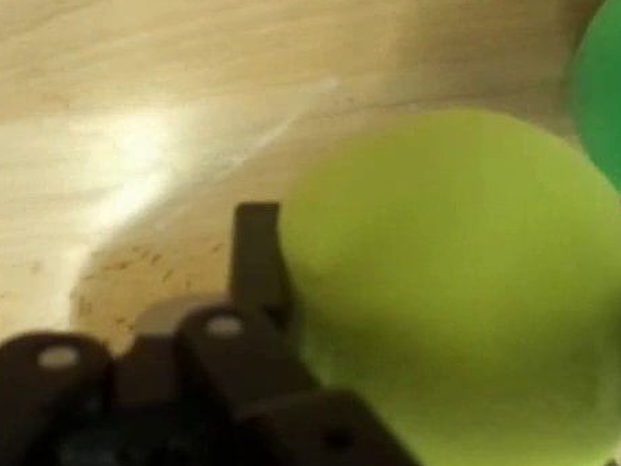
**How far is point (477, 281) from where the picture was taken?**
0.136 m

**Point (135, 34) vs point (350, 255), which is nearer the lens?**
Point (350, 255)

**How far into the scene is point (531, 288), counting from the camera?**
0.136 m

**What's farther from the viewpoint: point (309, 444) or point (249, 70)?**
Point (249, 70)

**How far does the camera sit from point (437, 90)?**
0.250 m

**Distance between point (477, 281) and point (437, 90) please**
0.122 m

**Give me the direct distance from point (350, 255) to point (249, 70).**
0.108 m

